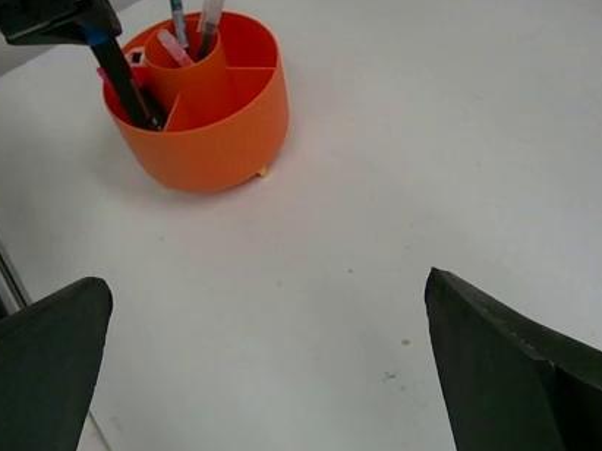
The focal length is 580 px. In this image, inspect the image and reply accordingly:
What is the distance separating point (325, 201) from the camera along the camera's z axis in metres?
0.490

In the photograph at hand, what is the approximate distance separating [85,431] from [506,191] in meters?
0.369

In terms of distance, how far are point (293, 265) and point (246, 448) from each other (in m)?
0.141

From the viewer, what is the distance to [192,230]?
19.32 inches

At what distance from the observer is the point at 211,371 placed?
0.419m

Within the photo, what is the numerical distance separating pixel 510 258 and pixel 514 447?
0.367m

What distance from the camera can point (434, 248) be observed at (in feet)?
1.484

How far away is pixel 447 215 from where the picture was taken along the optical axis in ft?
1.533

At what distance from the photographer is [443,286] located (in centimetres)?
13.6

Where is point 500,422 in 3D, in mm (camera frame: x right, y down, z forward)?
(34, 34, 100)

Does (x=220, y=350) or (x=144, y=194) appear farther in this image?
(x=144, y=194)

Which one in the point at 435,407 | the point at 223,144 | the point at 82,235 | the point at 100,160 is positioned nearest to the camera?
the point at 435,407

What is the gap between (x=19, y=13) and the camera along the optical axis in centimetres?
32.4

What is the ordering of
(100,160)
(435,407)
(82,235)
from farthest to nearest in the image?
1. (100,160)
2. (82,235)
3. (435,407)

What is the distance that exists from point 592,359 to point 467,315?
0.030 meters

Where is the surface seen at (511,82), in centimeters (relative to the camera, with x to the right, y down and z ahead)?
(19.7, -13.3, 54.0)

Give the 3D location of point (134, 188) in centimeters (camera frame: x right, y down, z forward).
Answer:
(-15.3, -3.4, 52.5)

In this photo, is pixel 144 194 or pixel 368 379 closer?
pixel 368 379

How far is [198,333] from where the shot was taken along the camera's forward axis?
43.7 centimetres

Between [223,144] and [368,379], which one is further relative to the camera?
[223,144]

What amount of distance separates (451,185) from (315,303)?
0.504ft

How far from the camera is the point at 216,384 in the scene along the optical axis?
0.413 m
